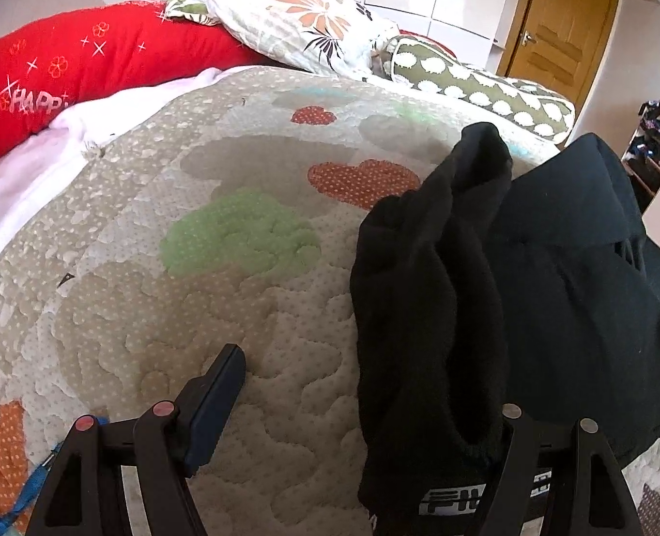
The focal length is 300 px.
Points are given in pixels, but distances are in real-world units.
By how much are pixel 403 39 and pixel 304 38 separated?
17.8 cm

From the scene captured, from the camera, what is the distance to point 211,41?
1.283ft

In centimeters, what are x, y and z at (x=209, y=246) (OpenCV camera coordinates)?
(-7.0, -1.3, 16.2)

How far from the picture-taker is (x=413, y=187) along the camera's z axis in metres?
0.229

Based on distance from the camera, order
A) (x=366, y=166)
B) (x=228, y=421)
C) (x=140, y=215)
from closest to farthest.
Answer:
(x=228, y=421), (x=140, y=215), (x=366, y=166)

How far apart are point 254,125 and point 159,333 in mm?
228

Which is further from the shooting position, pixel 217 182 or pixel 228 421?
pixel 217 182

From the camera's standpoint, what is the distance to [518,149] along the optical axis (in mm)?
352

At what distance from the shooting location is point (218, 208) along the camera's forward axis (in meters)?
0.185

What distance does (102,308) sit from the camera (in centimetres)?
12.5

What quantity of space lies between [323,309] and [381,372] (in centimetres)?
4.7

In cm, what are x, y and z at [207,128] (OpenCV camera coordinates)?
(-12.4, -14.2, 26.1)

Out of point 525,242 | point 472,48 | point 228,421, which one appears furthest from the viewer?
point 472,48

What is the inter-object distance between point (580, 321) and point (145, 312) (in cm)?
27.1

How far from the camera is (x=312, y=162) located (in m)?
0.234

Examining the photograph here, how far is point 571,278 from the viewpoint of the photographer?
17.6 cm

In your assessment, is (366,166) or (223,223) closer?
(223,223)

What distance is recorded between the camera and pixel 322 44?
0.401m

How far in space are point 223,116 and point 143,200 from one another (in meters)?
0.150

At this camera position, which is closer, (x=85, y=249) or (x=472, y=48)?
(x=85, y=249)

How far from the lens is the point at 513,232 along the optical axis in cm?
19.7

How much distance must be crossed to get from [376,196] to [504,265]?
0.105m

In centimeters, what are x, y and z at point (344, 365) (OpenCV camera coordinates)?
(0.6, 4.3, 12.6)
